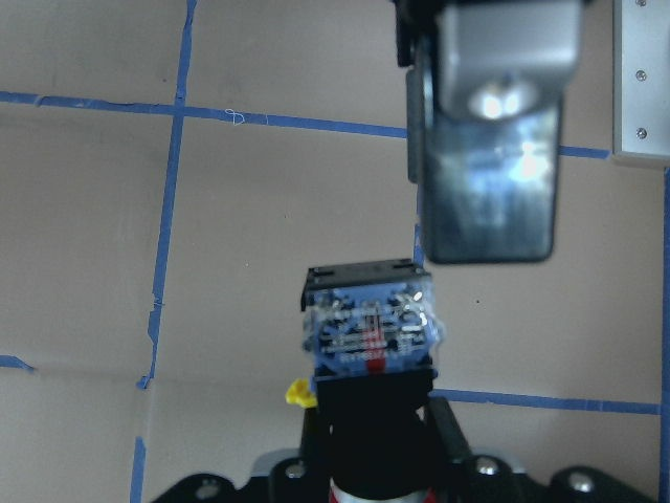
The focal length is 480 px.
Looking at pixel 554,133 and pixel 47,55, the camera sits closer to pixel 554,133.
The distance from pixel 2,478 to pixel 347,253 is 36 cm.
The distance between the camera and pixel 448,445 comes out to 13 cm.
The distance of pixel 554,133 from pixel 47,55 is about 51 cm.
distance from pixel 491,182 to pixel 448,445 is roughly 7 cm
From the lens, pixel 491,182 is about 9 cm away.
